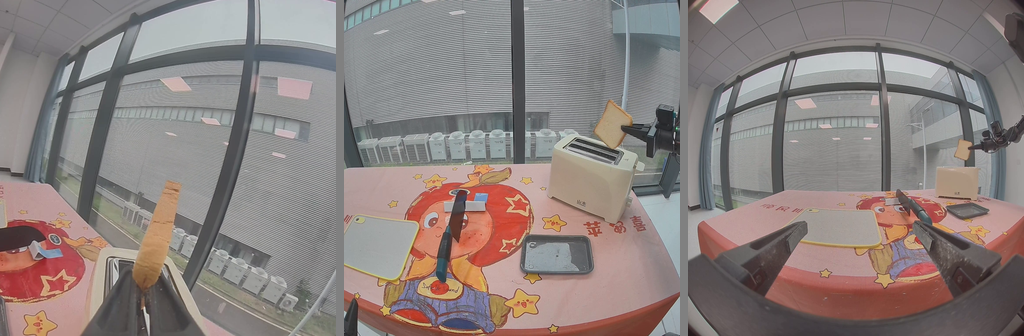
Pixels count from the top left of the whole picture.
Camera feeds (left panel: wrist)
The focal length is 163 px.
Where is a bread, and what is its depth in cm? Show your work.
Pixel: (157, 235)
Endpoints: (146, 231), (171, 240)
Span in the image = √((171 - 146)² + (240 - 231)²) = 27 px
Physical span ≈ 1.3 cm
Depth = focal length × physical span / span in the image = 163 × 1.3 / 27 = 7.8 cm
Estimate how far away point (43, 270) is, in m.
0.332
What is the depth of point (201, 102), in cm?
111.1
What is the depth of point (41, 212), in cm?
61.3
